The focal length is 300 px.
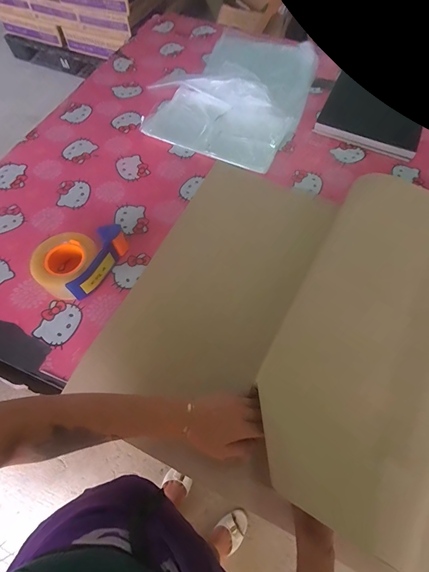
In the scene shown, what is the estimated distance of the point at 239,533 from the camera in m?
1.11

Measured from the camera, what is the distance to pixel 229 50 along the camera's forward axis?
1.00m

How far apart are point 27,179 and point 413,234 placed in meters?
0.88

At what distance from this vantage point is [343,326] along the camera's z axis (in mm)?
609

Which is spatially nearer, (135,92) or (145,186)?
(145,186)

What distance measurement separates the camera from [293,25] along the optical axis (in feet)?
6.92

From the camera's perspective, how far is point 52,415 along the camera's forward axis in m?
0.35

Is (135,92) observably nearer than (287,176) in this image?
No

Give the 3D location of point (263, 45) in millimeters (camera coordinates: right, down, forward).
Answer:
(169, -835, 1051)

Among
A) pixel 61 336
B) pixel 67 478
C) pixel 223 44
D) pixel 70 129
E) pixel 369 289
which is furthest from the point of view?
pixel 67 478

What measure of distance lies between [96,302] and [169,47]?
3.195ft

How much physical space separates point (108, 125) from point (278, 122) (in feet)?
1.53

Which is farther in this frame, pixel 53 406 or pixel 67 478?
pixel 67 478

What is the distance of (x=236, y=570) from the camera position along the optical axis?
1.13 m

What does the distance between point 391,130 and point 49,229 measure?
884 millimetres

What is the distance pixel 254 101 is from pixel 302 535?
0.91 metres

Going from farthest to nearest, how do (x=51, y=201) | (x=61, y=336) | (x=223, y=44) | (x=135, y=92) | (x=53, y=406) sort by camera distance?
(x=223, y=44), (x=135, y=92), (x=51, y=201), (x=61, y=336), (x=53, y=406)

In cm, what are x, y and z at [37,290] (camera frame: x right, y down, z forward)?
(-34.1, 1.0, 58.4)

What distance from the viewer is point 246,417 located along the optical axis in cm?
44.5

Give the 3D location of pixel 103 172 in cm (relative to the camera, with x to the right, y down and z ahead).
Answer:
(-27.1, -27.6, 73.8)

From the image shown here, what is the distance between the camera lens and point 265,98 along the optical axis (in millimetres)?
806

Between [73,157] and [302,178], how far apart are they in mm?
577

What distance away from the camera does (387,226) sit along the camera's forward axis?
2.067 feet
